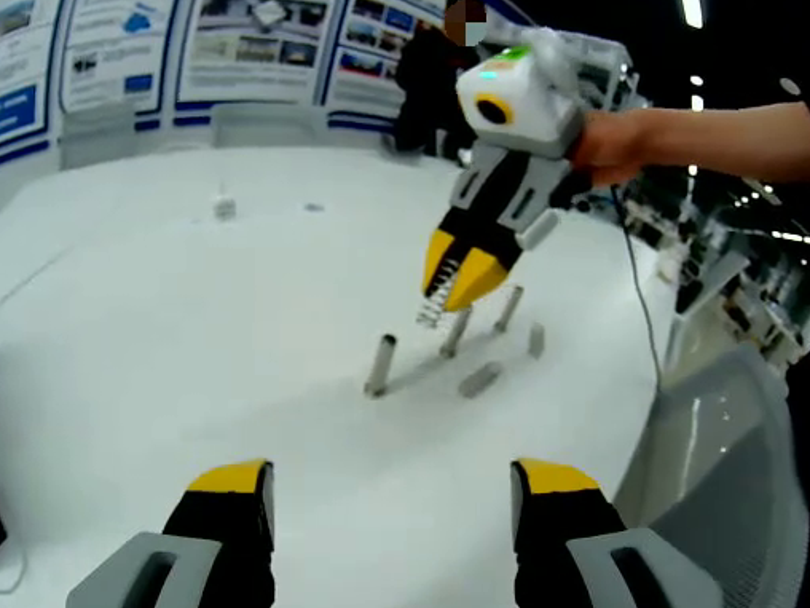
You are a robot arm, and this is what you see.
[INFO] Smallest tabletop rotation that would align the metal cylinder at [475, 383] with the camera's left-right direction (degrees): 45 degrees
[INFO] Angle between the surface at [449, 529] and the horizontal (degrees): 0 degrees
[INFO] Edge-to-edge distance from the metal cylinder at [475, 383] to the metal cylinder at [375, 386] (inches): 2.8 inches
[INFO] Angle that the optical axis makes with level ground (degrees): 33 degrees
